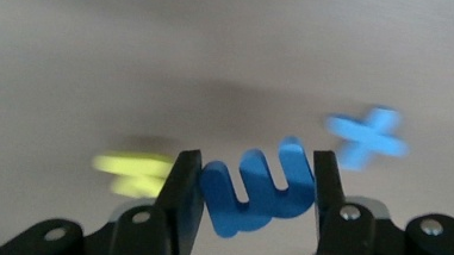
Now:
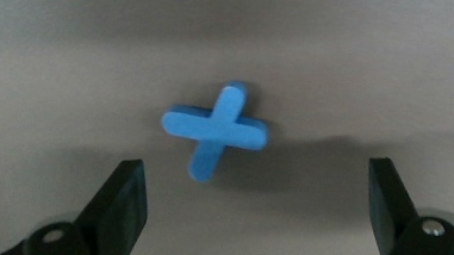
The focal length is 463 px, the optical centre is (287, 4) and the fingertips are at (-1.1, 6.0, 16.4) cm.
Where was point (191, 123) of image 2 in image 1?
[346, 128]
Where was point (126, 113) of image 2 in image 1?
[298, 109]
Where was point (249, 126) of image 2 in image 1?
[388, 139]
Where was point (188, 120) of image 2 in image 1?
[345, 126]
